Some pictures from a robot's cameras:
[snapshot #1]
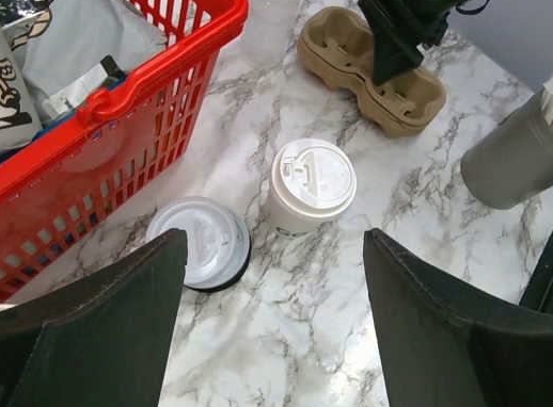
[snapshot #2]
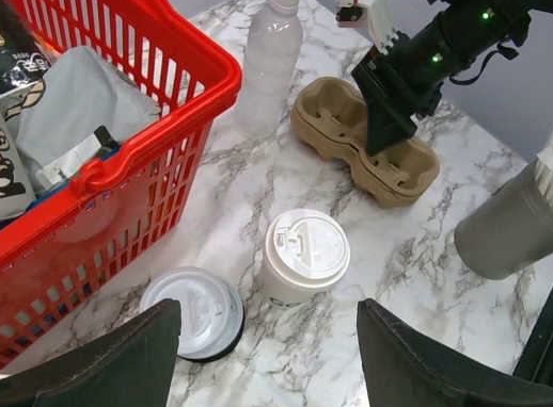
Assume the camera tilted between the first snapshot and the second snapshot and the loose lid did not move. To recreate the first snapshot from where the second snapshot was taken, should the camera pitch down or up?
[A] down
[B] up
[A] down
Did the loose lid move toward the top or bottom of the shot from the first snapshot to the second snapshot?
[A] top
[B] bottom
[B] bottom
